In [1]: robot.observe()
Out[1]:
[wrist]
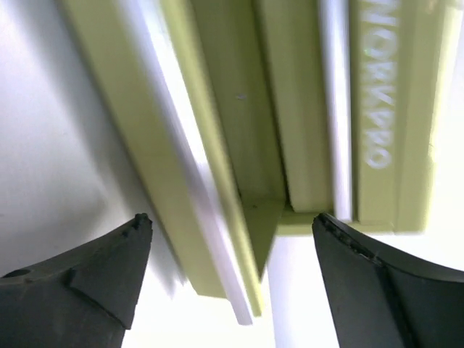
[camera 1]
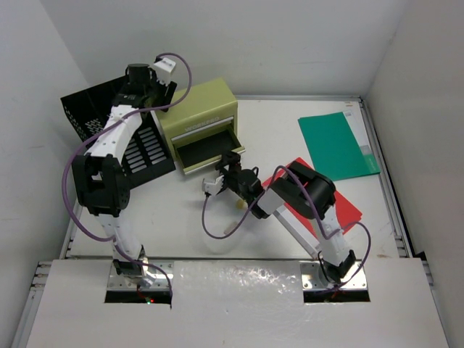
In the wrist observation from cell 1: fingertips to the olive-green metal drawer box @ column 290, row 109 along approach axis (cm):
11.6
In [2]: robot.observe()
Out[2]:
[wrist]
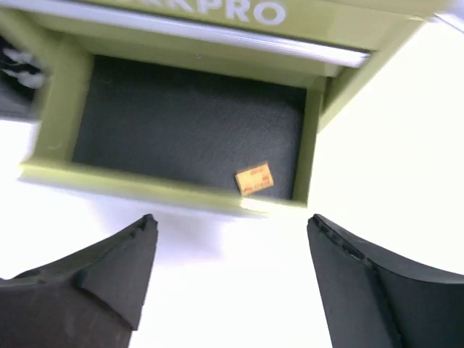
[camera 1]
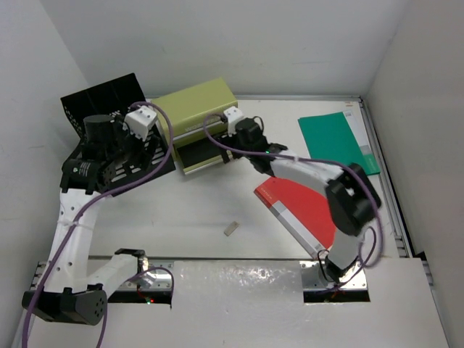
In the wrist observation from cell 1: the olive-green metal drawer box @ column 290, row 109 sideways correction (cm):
4.8 to the right
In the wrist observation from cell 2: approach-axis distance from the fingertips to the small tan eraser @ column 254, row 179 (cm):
10.0
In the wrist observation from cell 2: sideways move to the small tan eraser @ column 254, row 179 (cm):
2.1 to the right
